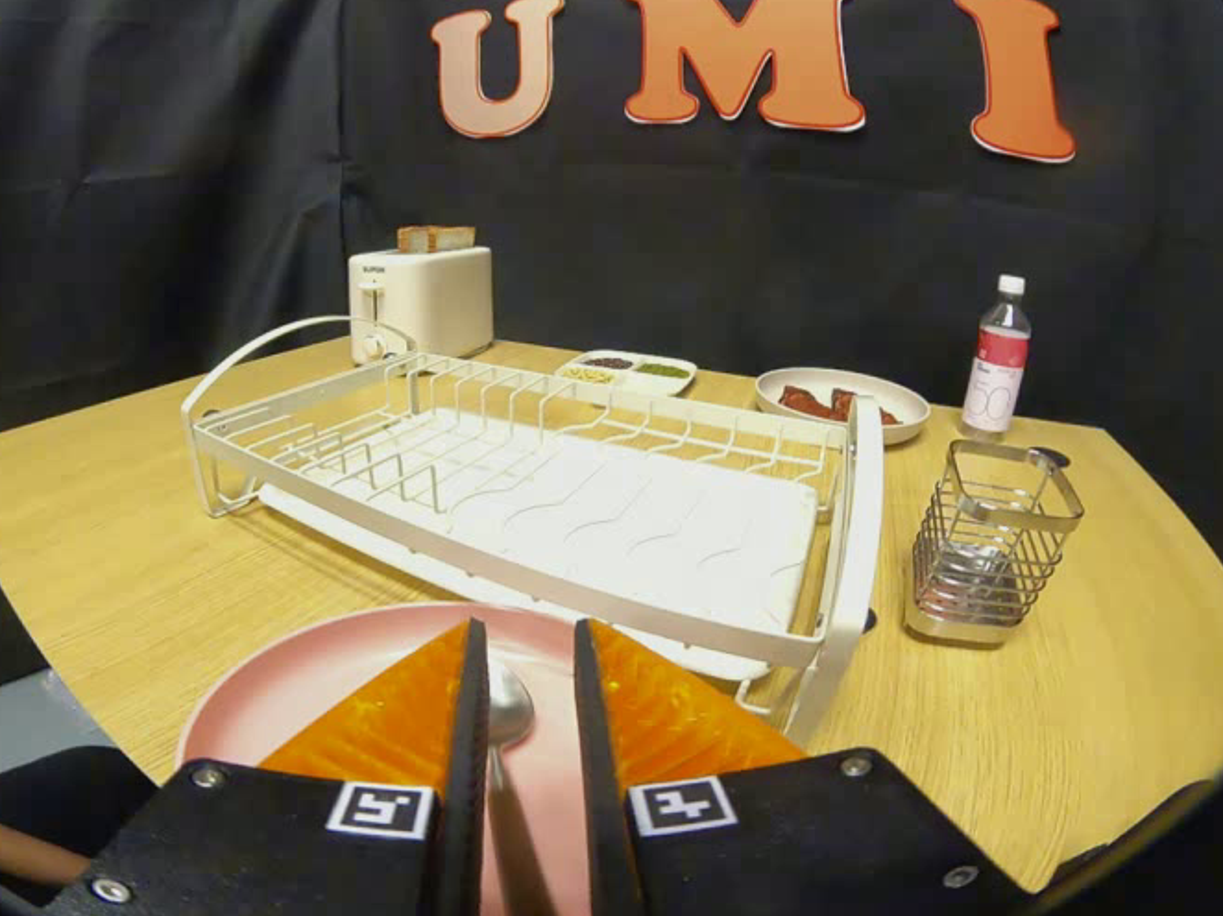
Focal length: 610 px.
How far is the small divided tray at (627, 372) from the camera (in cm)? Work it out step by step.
True size ≈ 15.1 cm
Edges: (574, 359), (692, 380)
Apparent size = √((692 - 574)² + (380 - 359)²) = 120 px
Depth = focal length · true size / apparent size = 610 · 15.1 / 120 = 76.8 cm
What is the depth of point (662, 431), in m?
0.541
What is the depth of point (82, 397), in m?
0.837
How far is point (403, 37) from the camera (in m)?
1.009
